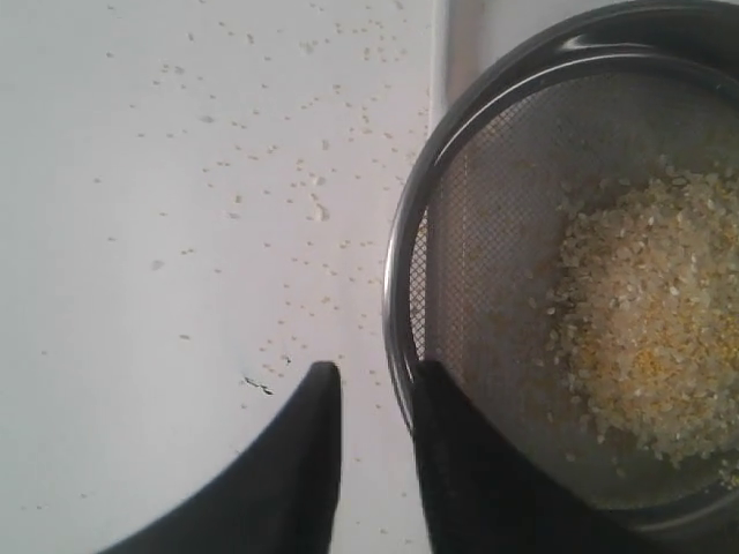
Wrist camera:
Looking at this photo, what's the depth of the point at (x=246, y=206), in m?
0.249 meters

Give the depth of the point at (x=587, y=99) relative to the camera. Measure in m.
0.240 meters

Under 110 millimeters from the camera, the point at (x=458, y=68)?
no

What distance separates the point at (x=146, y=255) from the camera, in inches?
9.8 inches

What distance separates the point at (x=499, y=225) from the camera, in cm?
24.1 centimeters

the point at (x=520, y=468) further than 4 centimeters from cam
yes

